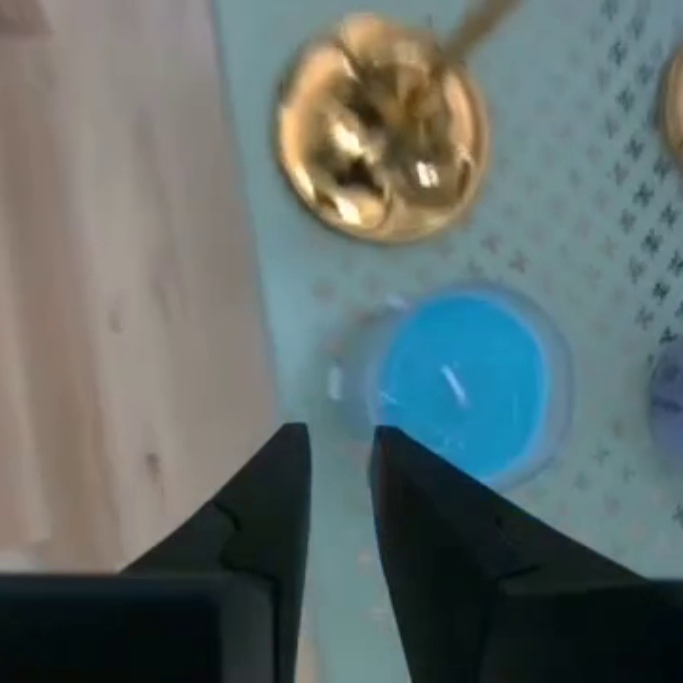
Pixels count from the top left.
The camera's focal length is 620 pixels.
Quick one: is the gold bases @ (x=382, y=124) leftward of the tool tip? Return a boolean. False
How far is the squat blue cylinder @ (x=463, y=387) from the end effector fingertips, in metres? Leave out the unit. 0.051
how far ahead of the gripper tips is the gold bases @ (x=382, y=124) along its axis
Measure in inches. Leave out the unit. 3.5
